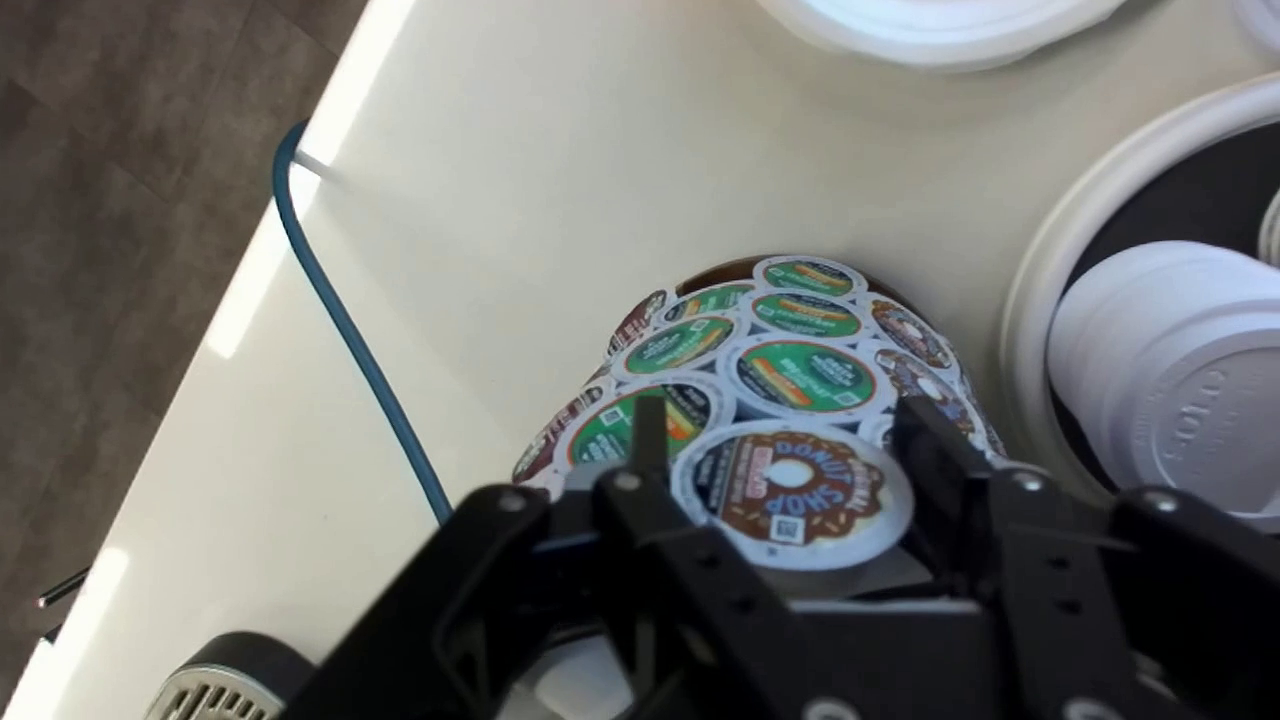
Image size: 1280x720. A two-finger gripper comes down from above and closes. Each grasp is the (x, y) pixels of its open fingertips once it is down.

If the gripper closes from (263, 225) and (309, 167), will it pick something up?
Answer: No

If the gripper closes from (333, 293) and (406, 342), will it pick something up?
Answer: No

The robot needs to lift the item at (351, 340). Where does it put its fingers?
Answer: [[339, 343], [400, 287]]

